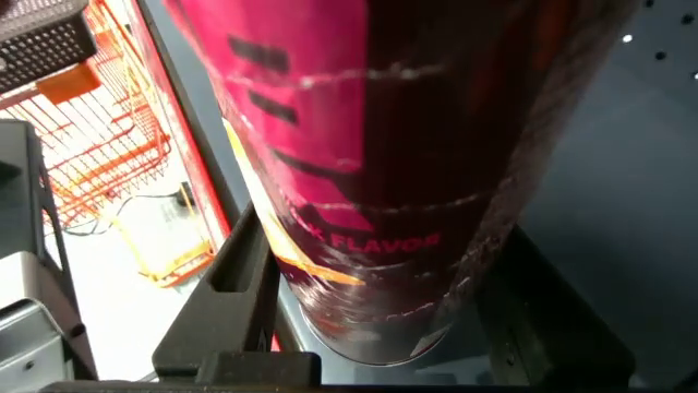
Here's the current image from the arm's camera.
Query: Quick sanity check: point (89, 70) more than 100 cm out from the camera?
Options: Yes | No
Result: No
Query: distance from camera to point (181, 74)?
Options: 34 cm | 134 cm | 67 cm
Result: 34 cm
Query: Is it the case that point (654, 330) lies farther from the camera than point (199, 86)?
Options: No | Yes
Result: No
